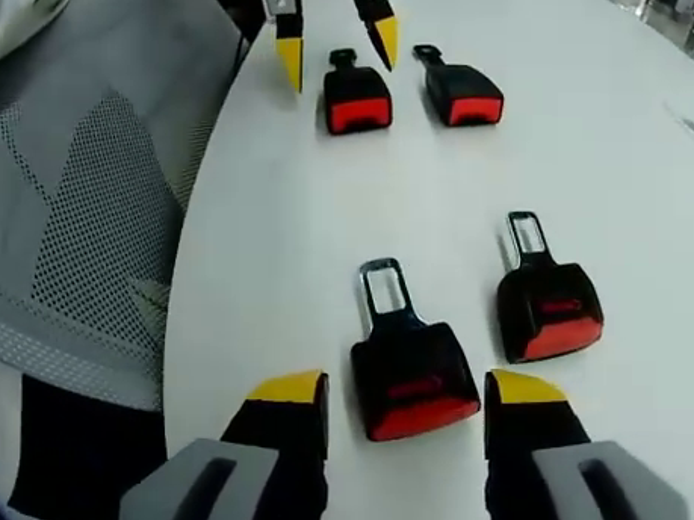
- Is the point at (478, 153) at less than 40 cm from the camera?
= Yes.
- Which one's nearer, the point at (236, 290) or the point at (489, 365)?
= point at (489, 365)
- Is the point at (425, 124) at a shallower depth than the point at (357, 242)?
= No.
- Which is further into the scene, the point at (508, 109) or the point at (614, 238)?
= point at (508, 109)
- How far is the point at (236, 290) from the point at (614, 238) (cm)? Just the number.
= 26.0
- How far is it from the point at (508, 109) over to the point at (478, 153) (cm)? Just the number.
= 8.4
